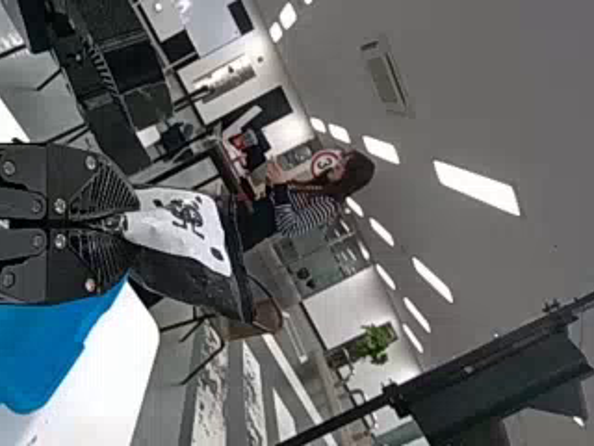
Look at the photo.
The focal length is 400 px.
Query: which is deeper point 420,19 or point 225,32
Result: point 225,32
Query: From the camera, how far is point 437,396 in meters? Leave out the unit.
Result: 1.71
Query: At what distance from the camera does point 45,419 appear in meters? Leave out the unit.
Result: 0.43
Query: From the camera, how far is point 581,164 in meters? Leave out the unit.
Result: 2.55
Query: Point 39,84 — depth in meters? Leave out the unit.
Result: 2.59
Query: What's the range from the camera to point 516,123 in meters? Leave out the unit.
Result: 2.90
